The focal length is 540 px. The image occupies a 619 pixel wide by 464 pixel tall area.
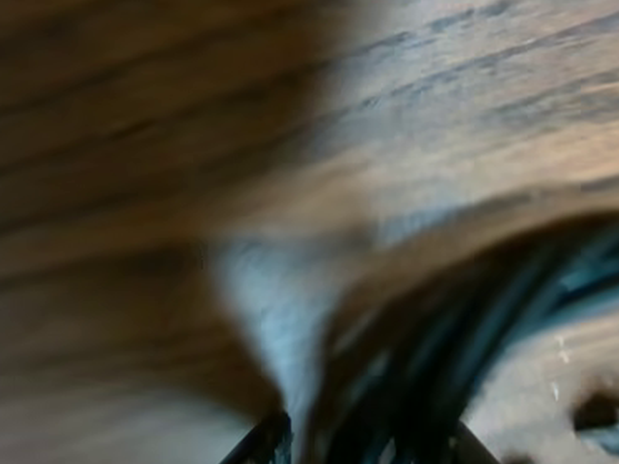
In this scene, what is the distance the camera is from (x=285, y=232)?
75 millimetres

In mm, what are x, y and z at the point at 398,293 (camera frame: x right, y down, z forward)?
(14, 10, 85)

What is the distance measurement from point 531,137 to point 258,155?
38 millimetres

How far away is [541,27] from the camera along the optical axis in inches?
2.57

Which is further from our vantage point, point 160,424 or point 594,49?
point 160,424

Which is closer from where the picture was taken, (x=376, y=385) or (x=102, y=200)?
(x=102, y=200)

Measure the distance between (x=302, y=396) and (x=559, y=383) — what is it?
0.177 feet

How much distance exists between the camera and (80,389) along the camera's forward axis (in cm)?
8.4

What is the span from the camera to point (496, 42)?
0.214ft

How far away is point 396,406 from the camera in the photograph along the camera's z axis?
86mm

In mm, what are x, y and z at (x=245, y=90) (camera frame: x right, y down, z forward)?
(-7, -16, 64)

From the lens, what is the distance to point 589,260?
82 millimetres

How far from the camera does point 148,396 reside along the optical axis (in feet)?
0.29

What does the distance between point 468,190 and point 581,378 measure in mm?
57

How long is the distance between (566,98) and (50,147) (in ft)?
0.21

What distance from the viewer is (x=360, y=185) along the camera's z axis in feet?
0.24

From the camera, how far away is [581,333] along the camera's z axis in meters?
0.10

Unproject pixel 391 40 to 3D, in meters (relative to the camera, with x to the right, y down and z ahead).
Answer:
(0.010, -0.022, 0.063)

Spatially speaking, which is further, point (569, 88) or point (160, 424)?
point (160, 424)

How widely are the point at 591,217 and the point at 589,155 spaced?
1.2cm

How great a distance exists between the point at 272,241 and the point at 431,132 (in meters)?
0.03
